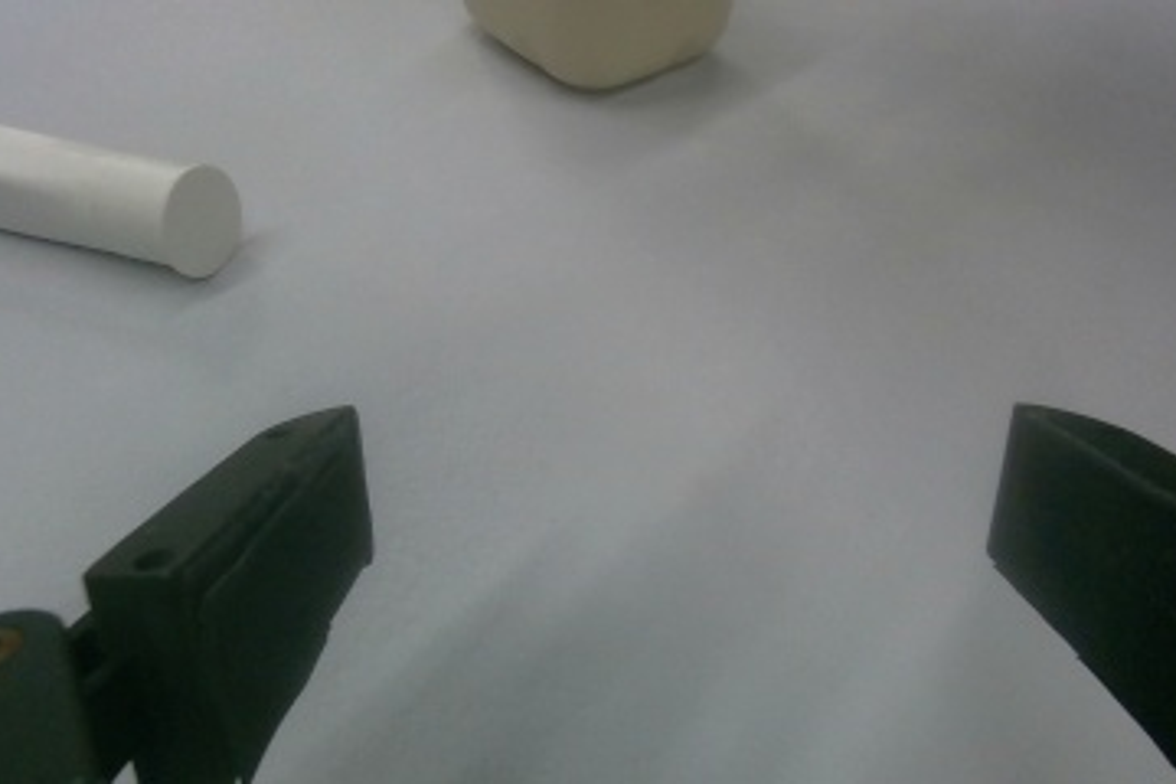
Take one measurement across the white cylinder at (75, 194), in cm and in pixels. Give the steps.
Real span ≈ 2.3 cm
Edges: (66, 241), (86, 145)
Span in pixels = sqrt((86 - 66)^2 + (241 - 145)^2) = 98 px
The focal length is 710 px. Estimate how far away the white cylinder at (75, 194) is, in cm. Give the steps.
Distance from the camera = focal length * real span / span in pixels = 710 * 2.3 / 98 = 16.7 cm
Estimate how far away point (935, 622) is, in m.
0.136
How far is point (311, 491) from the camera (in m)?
0.075
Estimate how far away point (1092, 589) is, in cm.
7.6
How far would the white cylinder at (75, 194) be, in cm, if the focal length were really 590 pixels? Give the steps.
Distance from the camera = focal length * real span / span in pixels = 590 * 2.3 / 98 = 13.8 cm
